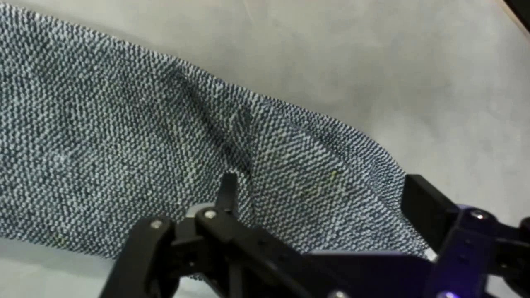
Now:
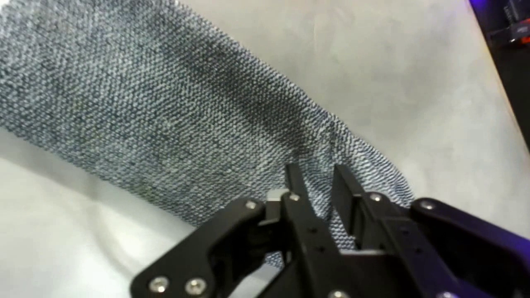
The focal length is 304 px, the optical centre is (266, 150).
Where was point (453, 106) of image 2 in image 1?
[435, 32]
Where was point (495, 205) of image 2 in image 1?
[518, 131]
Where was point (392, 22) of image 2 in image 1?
out of view
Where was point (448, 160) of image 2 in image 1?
[446, 97]
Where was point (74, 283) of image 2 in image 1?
out of view
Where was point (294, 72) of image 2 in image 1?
[229, 52]
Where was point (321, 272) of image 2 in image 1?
on the gripper
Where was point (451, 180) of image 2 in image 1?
[456, 118]
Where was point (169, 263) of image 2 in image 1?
on the gripper
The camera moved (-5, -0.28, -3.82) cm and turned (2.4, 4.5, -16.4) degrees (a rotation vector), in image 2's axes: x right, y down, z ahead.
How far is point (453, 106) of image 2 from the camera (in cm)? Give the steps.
Match in image 1: (435, 32)
Lens distortion: small
Without the rotation = (435, 32) rotated by (-2.4, -4.5, 16.4) degrees = (426, 97)
Disparity in x = 426 - 453 = -27 px
Pixels from centre = 426 - 266 = 160 px
Depth = (focal length * move right - pixels from centre * move ahead) / disparity = (304 * (-5) - 160 * (-3.82)) / (-27) = (-1520 - (-611.2)) / (-27) = -908.8 / (-27) = 33.7 cm
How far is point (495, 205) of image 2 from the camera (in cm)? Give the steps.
Match in image 1: (518, 131)
Lens distortion: small
Without the rotation = (518, 131) rotated by (-2.4, -4.5, 16.4) degrees = (475, 209)
Disparity in x = 475 - 495 = -20 px
Pixels from centre = 475 - 266 = 209 px
Depth = (focal length * move right - pixels from centre * move ahead) / disparity = (304 * (-5) - 209 * (-3.82)) / (-20) = (-1520 - (-798.38)) / (-20) = -721.62 / (-20) = 36.1 cm
